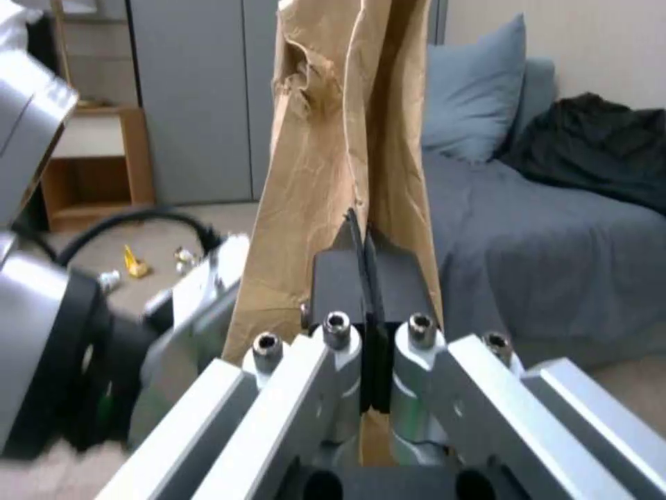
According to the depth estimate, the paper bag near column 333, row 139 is 157 millimeters from the camera.
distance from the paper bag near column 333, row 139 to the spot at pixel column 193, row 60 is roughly 1934 millimeters
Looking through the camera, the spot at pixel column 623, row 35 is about 1009 millimeters away.
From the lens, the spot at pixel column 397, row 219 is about 152 millimeters away.
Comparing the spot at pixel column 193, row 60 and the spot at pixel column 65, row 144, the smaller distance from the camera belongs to the spot at pixel column 65, row 144.
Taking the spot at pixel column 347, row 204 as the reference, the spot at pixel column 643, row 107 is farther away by 813 millimeters.
